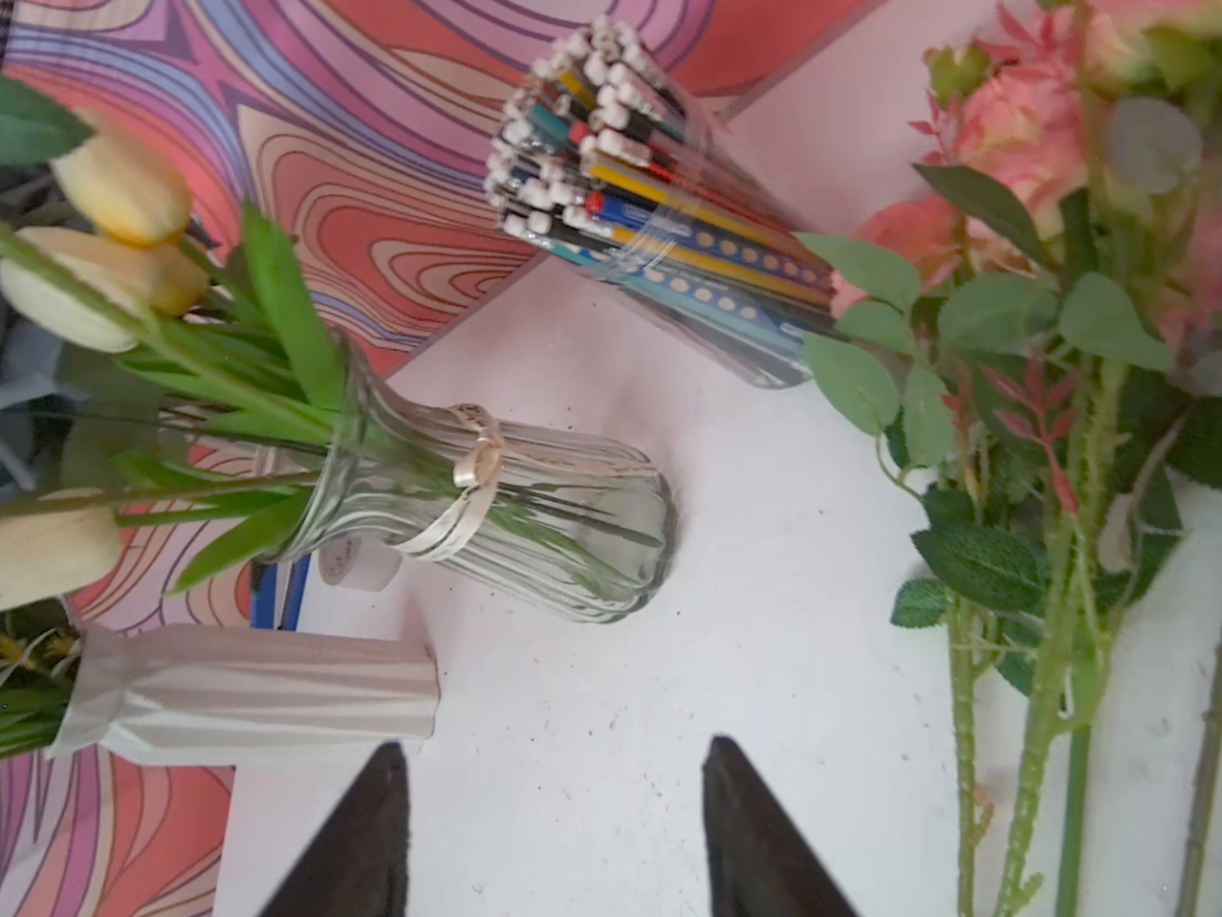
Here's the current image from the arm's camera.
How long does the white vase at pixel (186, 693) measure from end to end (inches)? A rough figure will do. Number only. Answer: 9
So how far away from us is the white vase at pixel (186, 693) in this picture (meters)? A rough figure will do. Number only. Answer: 0.40
